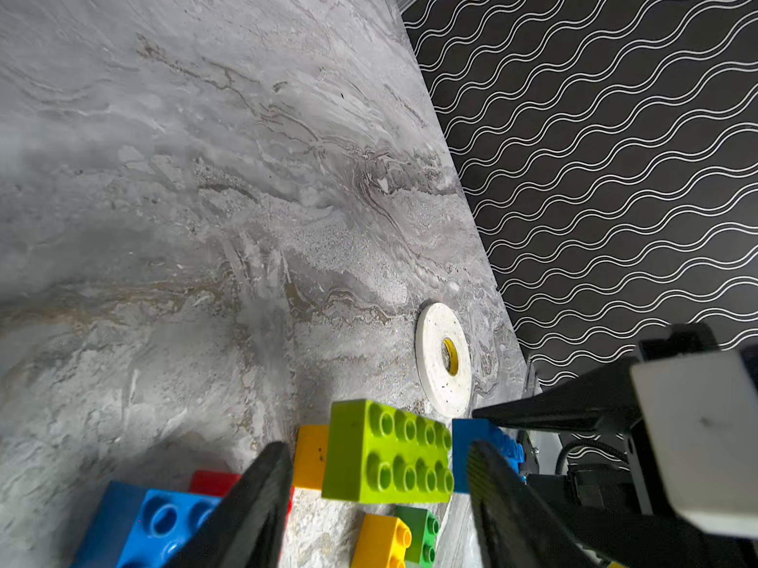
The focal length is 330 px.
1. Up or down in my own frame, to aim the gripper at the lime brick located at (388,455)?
down
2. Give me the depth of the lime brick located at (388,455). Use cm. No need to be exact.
13
